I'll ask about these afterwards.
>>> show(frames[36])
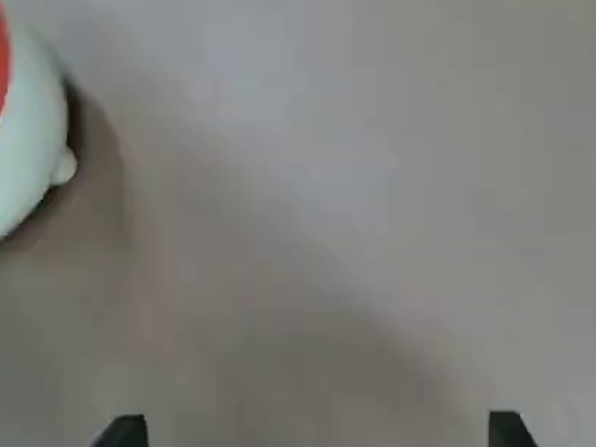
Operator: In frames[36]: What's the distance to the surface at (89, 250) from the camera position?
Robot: 383 millimeters
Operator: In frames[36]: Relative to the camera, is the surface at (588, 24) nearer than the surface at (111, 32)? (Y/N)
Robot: Y
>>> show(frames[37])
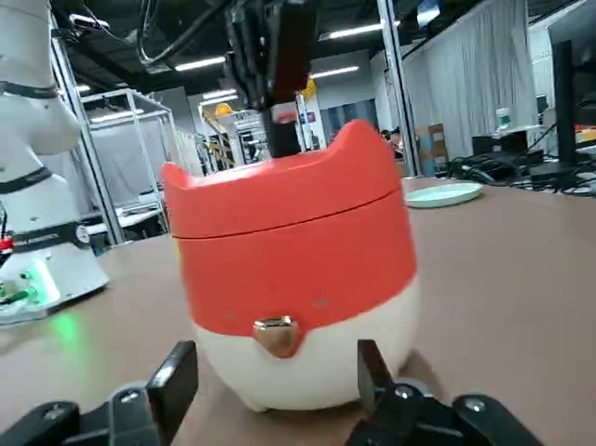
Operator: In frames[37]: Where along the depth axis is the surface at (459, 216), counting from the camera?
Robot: 708 millimeters
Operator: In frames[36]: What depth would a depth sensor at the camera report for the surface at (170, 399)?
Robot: 334 millimeters
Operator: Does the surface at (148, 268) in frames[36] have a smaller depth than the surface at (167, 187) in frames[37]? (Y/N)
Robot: N
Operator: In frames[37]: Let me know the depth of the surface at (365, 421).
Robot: 84 millimeters
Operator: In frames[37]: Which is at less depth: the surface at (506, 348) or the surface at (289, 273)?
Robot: the surface at (289, 273)
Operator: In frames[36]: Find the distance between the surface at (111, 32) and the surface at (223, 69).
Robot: 104 millimeters
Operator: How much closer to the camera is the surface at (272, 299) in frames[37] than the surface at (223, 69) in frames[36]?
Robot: 189 millimeters
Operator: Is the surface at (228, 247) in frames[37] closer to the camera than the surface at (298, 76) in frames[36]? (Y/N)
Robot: Y
